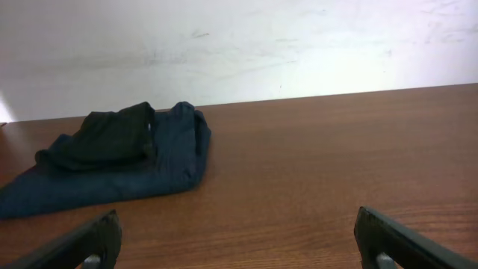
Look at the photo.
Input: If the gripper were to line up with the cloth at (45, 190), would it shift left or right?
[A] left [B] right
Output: A
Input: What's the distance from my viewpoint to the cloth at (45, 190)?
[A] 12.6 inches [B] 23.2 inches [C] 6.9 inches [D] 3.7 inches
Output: A
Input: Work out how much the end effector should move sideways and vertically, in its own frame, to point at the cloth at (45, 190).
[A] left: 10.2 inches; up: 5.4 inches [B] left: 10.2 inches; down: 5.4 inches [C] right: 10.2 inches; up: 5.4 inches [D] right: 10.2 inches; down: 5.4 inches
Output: B
